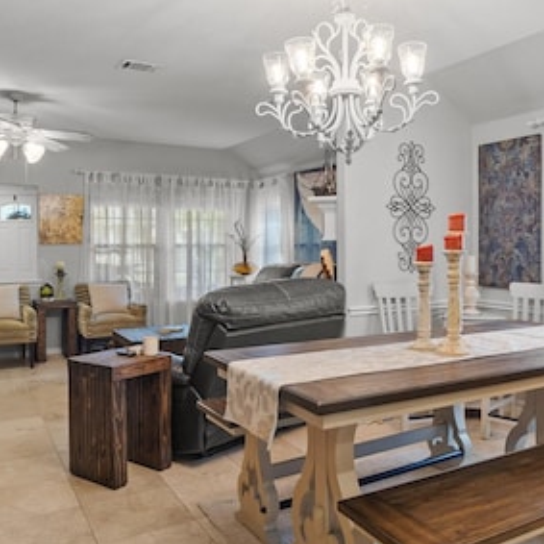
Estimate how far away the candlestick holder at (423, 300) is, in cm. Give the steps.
Edges: (424, 261), (424, 349)
Real span ≈ 36.9 cm
Span in the image = 349 - 261 = 88 px
Focal length ≈ 570 px
Depth = focal length * real span / span in the image = 570 * 36.9 / 88 = 239.0 cm
